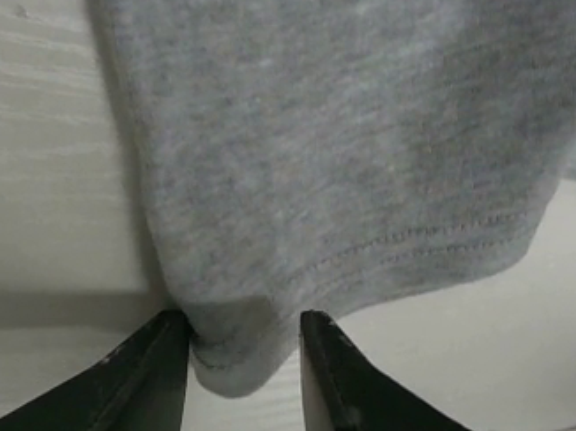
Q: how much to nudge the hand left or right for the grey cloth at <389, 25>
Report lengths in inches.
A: 1.2 inches to the right
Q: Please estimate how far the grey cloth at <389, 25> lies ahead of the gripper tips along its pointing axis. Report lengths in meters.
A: 0.045 meters
